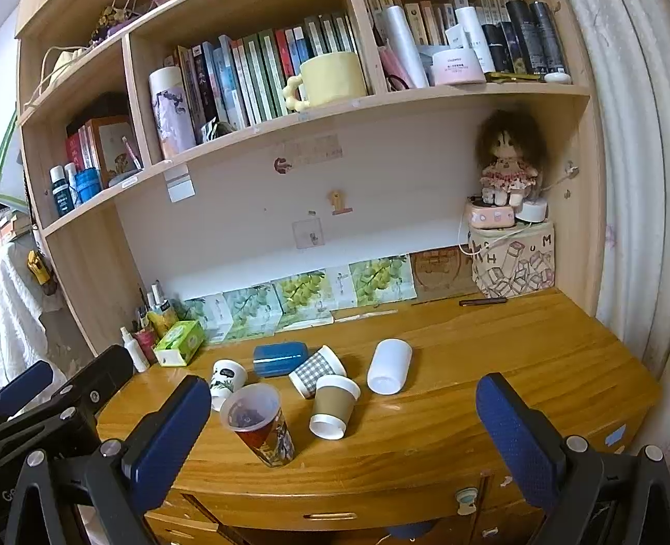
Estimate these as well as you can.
The distance between the lens and the spot at pixel (274, 57) is 50.5 cm.
Of the two, the spot at pixel (372, 483) and the spot at pixel (316, 80), the farther is the spot at pixel (316, 80).
Looking through the camera, the spot at pixel (249, 515) is about 41.4 cm away.
The spot at pixel (274, 57) and the spot at pixel (249, 515) sit about 83.2 cm from each other.
A straight line from the spot at pixel (316, 80) to the spot at pixel (324, 20) would be 19.7 cm long.
The distance between the lens and the spot at pixel (438, 60) is 38.2 cm.
The camera sees the spot at pixel (276, 310) at a depth of 88.5 cm.
In the real scene, the spot at pixel (276, 310) and the spot at pixel (438, 60) are separated by 73.0 cm, point to point.
